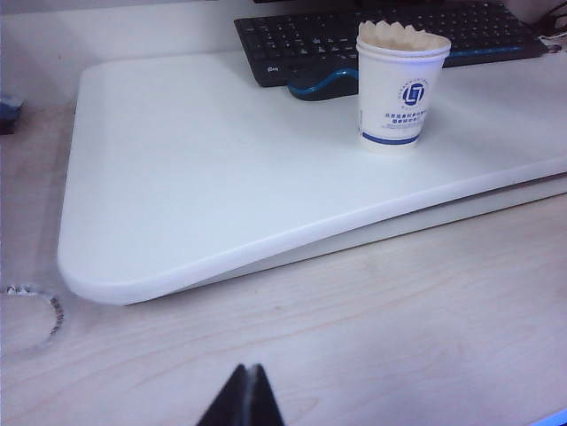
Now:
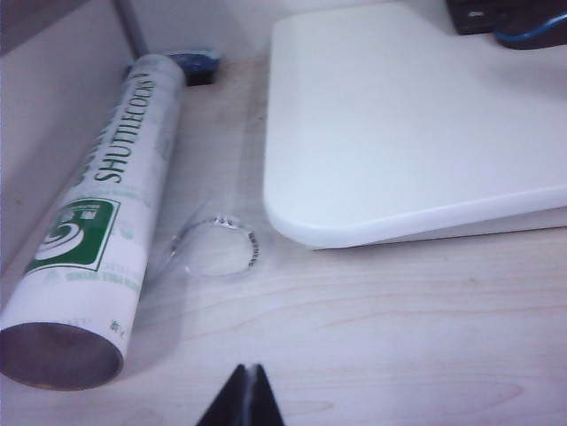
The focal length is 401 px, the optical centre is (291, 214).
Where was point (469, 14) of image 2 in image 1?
[267, 69]
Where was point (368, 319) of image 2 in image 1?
[183, 366]
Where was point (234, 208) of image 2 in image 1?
[34, 272]
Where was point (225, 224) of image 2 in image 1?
[22, 292]
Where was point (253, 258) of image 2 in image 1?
[57, 326]
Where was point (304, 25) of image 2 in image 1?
[114, 73]
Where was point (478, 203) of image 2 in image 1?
[269, 240]
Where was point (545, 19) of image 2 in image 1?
[324, 75]
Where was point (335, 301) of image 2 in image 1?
[148, 355]
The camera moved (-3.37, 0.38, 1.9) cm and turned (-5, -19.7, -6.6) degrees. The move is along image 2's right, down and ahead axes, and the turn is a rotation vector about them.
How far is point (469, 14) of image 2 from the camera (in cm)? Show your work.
Match in image 1: (267, 69)
Lens distortion: small
Corrected for the turn = (267, 69) rotated by (5, 19.7, 6.6) degrees = (431, 26)
Parallax in x = 431 - 469 = -38 px
Pixels from centre = 431 - 291 = 140 px
Depth = (focal length * move right - pixels from centre * move ahead) / parallax = (401 * (-3.37) - 140 * 1.9) / (-38) = (-1351.37 - 266) / (-38) = -1617.37 / (-38) = 42.6 cm
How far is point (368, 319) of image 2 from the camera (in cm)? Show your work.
Match in image 1: (183, 366)
Lens distortion: small
Corrected for the turn = (183, 366) rotated by (5, 19.7, 6.6) degrees = (311, 317)
Parallax in x = 311 - 368 = -57 px
Pixels from centre = 311 - 291 = 20 px
Depth = (focal length * move right - pixels from centre * move ahead) / parallax = (401 * (-3.37) - 20 * 1.9) / (-57) = (-1351.37 - 38) / (-57) = -1389.37 / (-57) = 24.4 cm
